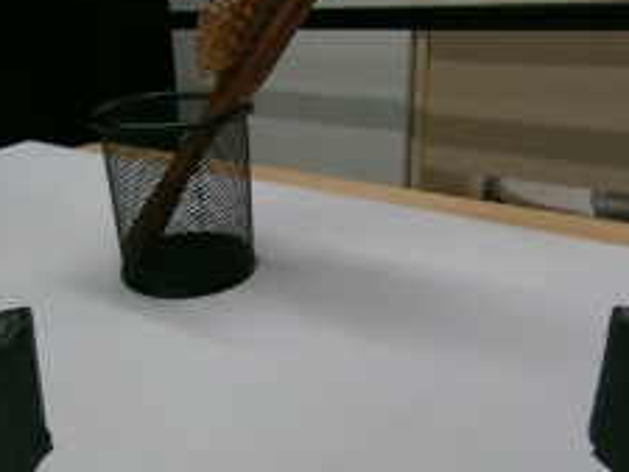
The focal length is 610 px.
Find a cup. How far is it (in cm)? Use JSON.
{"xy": [177, 152], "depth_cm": 30.3}
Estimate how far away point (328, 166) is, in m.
1.628
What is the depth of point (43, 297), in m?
0.350
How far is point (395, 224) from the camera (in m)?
0.419
